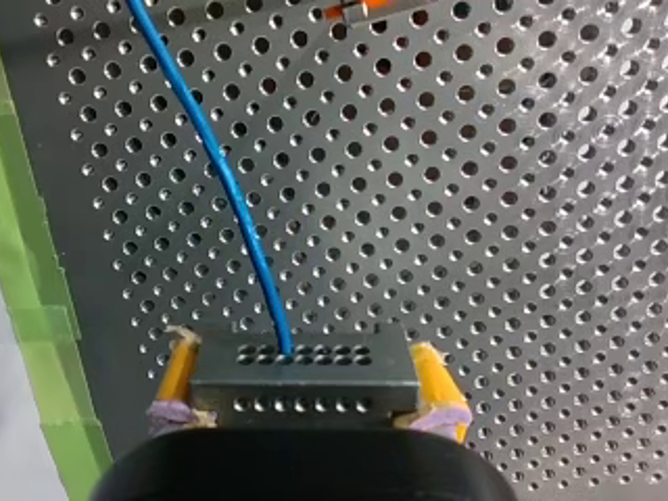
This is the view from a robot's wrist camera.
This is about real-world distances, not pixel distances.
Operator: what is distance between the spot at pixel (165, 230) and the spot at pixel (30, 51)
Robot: ~11.8 cm
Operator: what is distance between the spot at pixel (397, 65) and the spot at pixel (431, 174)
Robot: ~6.3 cm
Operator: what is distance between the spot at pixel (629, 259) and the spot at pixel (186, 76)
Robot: ~26.6 cm
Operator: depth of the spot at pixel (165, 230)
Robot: Around 36.6 cm.
